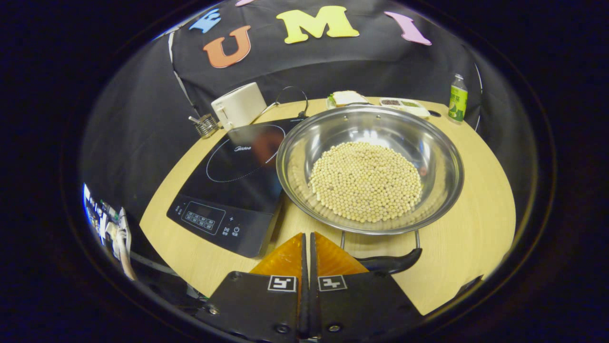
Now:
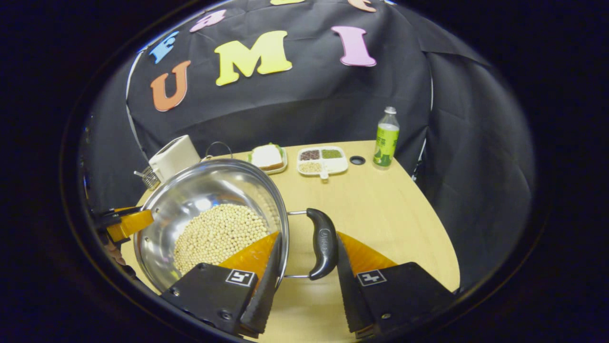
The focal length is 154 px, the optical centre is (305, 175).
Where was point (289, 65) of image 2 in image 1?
[356, 33]
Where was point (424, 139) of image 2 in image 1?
[478, 115]
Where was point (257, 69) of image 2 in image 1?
[326, 33]
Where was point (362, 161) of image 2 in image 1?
[438, 115]
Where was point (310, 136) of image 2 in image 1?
[380, 91]
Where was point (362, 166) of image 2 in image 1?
[440, 118]
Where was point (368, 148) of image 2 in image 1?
[438, 107]
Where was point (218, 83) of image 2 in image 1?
[286, 41]
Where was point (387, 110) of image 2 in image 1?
[457, 75]
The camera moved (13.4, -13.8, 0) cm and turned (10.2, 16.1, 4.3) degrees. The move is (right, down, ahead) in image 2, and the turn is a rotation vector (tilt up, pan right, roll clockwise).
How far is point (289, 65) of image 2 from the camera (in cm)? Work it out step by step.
In image 1: (356, 33)
Lens distortion: too large to triangulate
Depth by eye: about 51.0 cm
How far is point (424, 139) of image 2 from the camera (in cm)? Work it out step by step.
In image 1: (478, 115)
Lens distortion: too large to triangulate
Depth by eye: about 68.5 cm
